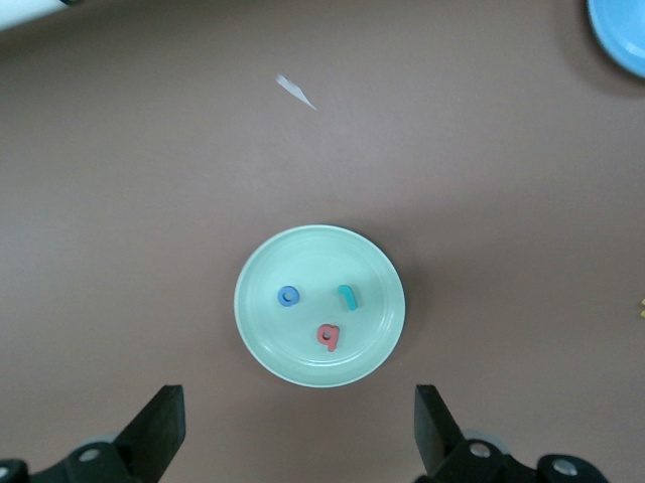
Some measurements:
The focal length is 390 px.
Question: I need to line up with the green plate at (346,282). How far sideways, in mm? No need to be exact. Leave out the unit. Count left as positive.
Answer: -34

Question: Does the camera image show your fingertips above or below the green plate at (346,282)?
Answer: below

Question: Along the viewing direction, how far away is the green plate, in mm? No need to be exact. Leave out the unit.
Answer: 466

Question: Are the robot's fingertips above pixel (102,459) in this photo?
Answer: yes

